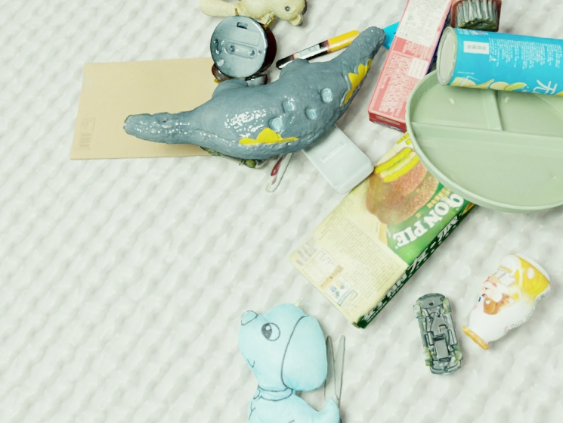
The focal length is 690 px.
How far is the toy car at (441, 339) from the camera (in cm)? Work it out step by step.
Edges: (430, 293), (446, 373)
Physical size ≈ 9.2 cm
Size in pixels = √((446 − 430)² + (373 − 293)²) = 82 px
Distance = focal length × physical size / size in pixels = 690 × 9.2 / 82 = 77.4 cm
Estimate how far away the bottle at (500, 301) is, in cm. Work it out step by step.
Edges: (535, 262), (475, 343)
Physical size ≈ 11.2 cm
Size in pixels = √((535 − 475)² + (343 − 262)²) = 101 px
Distance = focal length × physical size / size in pixels = 690 × 11.2 / 101 = 76.5 cm
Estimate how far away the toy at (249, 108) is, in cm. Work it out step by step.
Edges: (123, 130), (384, 34)
Physical size ≈ 34.7 cm
Size in pixels = √((384 − 123)² + (130 − 34)²) = 278 px
Distance = focal length × physical size / size in pixels = 690 × 34.7 / 278 = 86.1 cm
